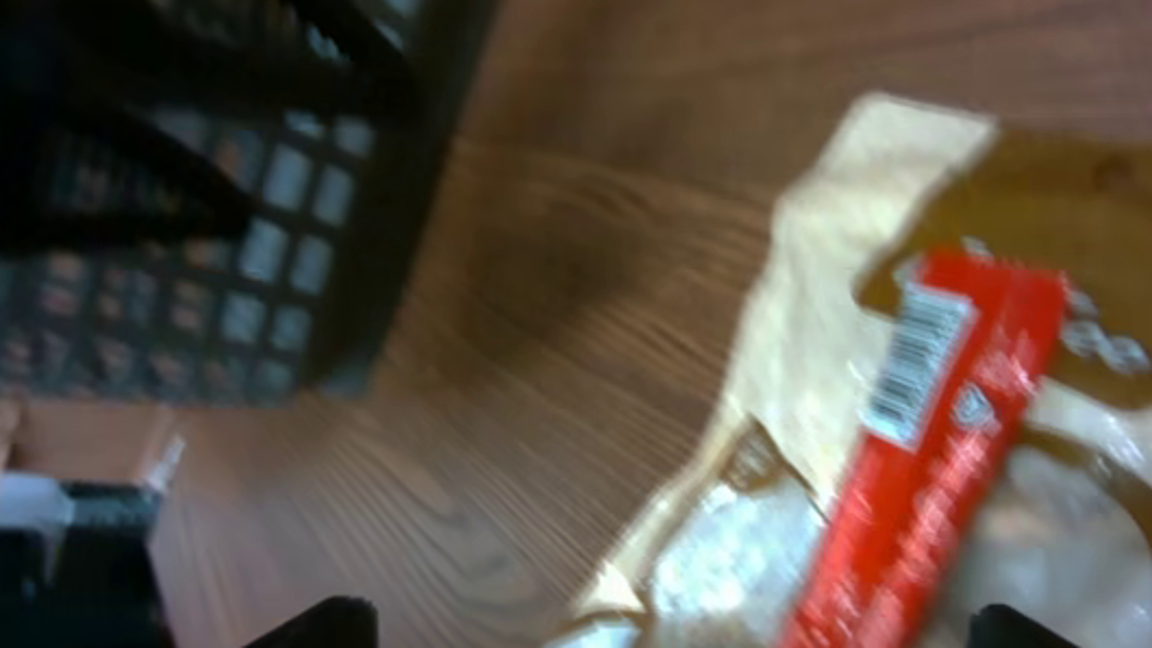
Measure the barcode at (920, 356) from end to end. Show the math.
Real size ≈ 3.3 cm
Edges: (894, 439), (942, 292)
Size in the image = √((942 − 894)² + (439 − 292)²) = 155 px
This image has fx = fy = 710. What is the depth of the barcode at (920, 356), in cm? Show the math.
Distance = focal length × real size / size in the image = 710 × 3.3 / 155 = 15.1 cm
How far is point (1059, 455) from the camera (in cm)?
13.2
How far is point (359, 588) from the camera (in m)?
0.363
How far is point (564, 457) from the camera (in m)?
0.274
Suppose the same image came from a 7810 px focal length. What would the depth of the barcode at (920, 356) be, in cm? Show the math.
Distance = focal length × real size / size in the image = 7810 × 3.3 / 155 = 166.3 cm
